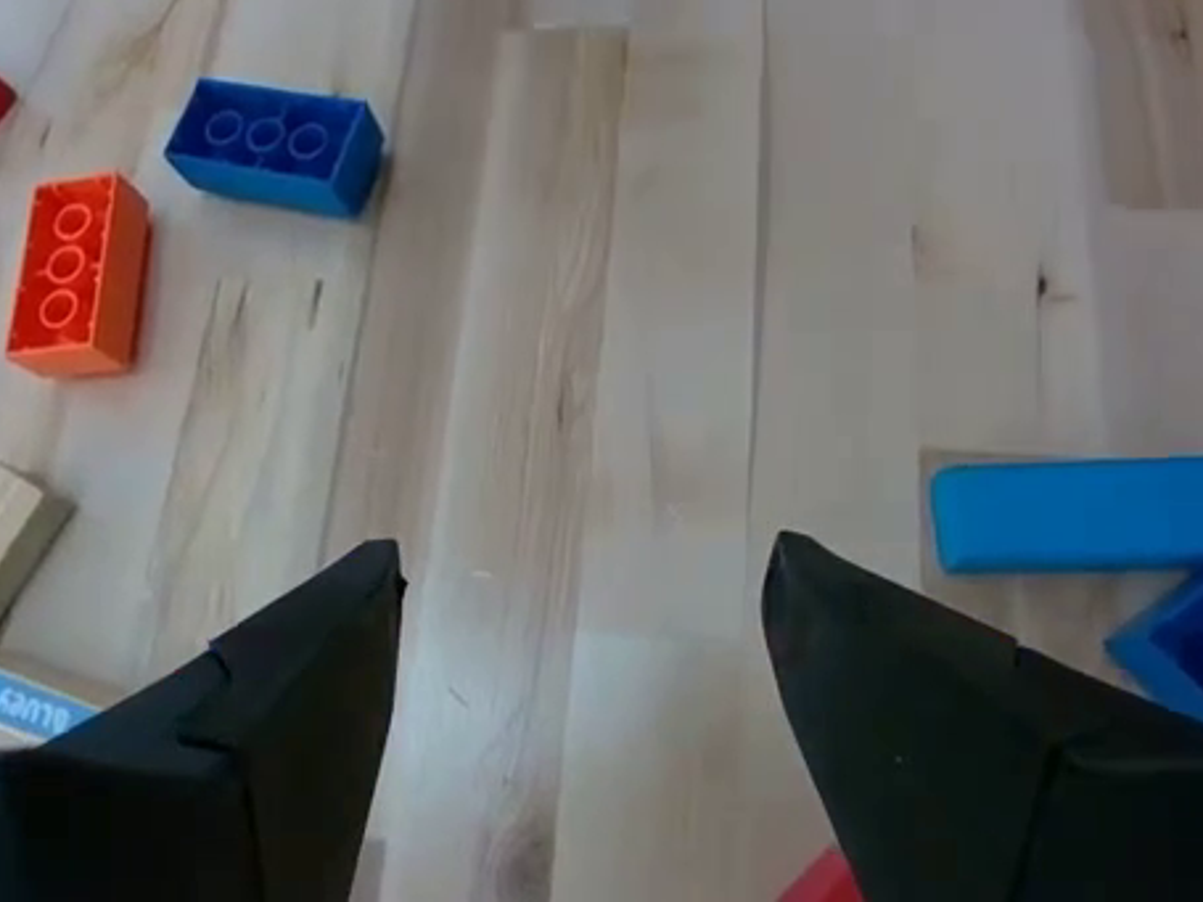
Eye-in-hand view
Question: Who's closer to the camera, the blue bar at column 1106, row 514 or the short orange block at column 88, row 228?
Answer: blue bar

Question: Now find how far the short orange block at column 88, row 228 is from the blue bar at column 1106, row 514. Use cm.
Answer: 30.1

Question: How much length does the short orange block at column 88, row 228 have, in cm?
Answer: 6.8

